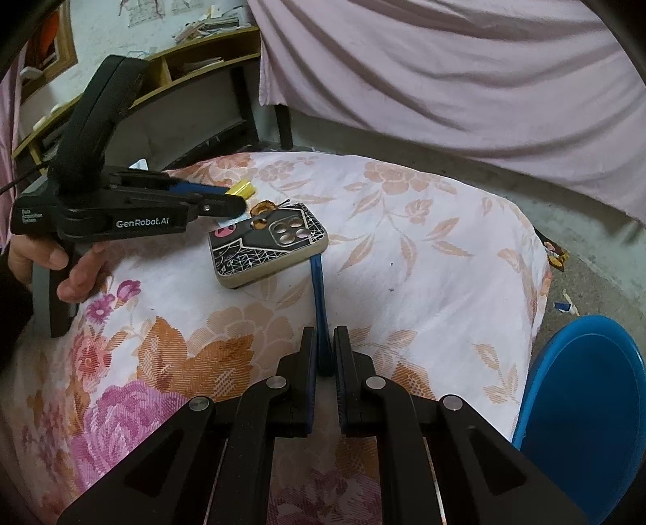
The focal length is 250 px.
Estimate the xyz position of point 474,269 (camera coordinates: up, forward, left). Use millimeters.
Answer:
(-3, 126, -89)

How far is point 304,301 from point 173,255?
106 mm

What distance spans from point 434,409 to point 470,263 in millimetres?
94

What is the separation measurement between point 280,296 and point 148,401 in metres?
0.097

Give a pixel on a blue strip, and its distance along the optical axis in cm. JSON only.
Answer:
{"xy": [319, 299], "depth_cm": 13.4}

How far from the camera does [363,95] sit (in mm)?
732

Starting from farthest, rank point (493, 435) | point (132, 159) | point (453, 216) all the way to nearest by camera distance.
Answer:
point (132, 159), point (453, 216), point (493, 435)

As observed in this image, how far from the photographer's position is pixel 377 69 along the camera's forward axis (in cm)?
63.7

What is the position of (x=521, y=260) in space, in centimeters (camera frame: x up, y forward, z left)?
(0.2, 13.4, -14.0)

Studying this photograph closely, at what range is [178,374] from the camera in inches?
3.99

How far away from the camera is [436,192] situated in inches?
6.54

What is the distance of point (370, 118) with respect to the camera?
0.784m

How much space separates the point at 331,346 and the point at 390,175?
138 mm

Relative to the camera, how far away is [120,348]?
10.6cm

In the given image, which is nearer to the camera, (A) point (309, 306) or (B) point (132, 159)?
(A) point (309, 306)

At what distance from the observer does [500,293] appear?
0.114 metres

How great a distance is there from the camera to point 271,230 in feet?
0.527

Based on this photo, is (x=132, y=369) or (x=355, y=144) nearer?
(x=132, y=369)
